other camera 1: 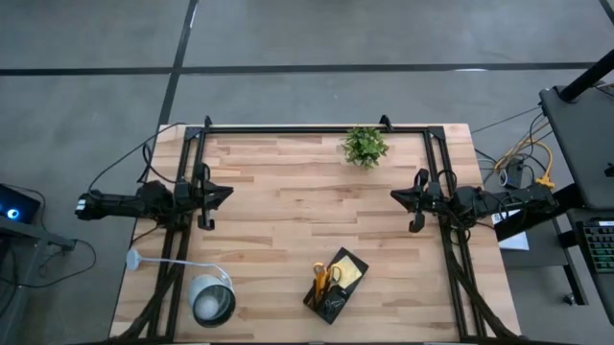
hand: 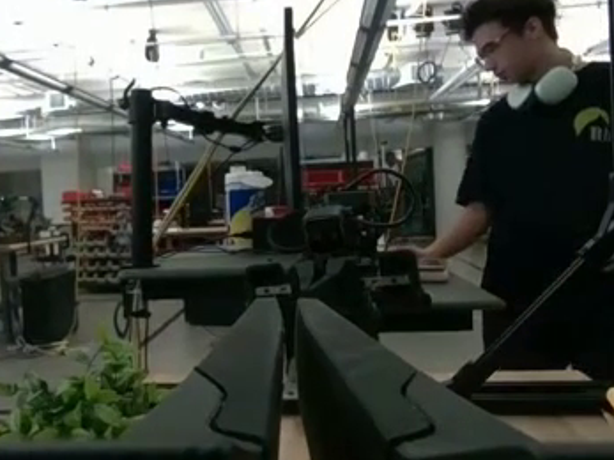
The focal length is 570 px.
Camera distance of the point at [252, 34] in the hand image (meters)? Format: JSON {"result_m": 4.00}
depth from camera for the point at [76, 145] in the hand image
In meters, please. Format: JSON {"result_m": 4.30}
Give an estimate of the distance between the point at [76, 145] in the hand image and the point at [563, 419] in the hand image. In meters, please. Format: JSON {"result_m": 4.35}
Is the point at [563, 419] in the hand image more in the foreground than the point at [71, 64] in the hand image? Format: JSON {"result": true}
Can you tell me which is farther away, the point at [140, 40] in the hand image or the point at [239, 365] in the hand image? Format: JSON {"result": "point at [140, 40] in the hand image"}
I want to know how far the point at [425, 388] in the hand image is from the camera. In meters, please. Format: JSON {"result_m": 0.07}
